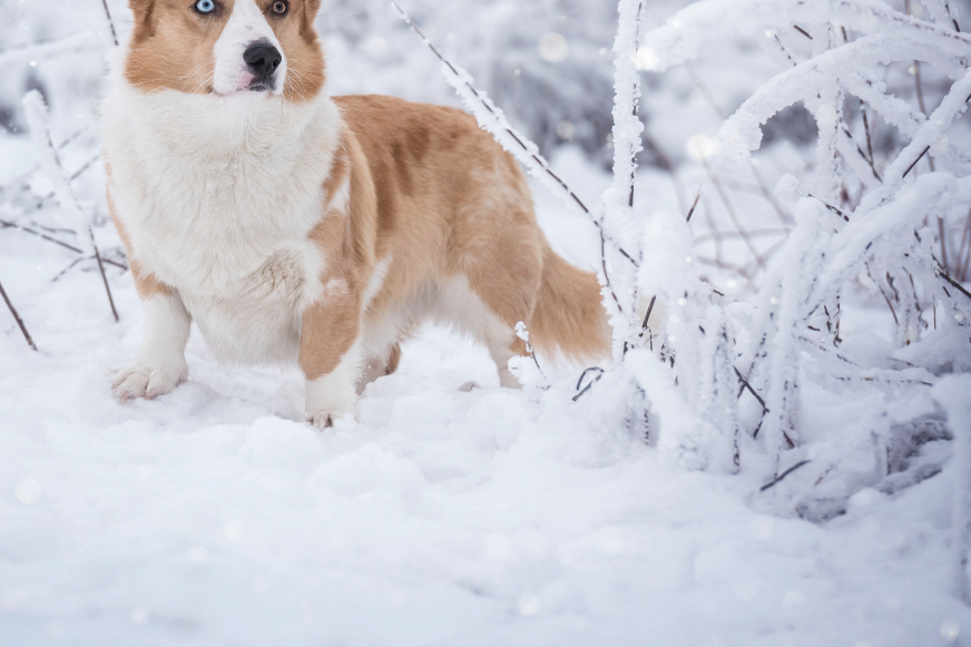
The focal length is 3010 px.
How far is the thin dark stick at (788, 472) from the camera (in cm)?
194.1
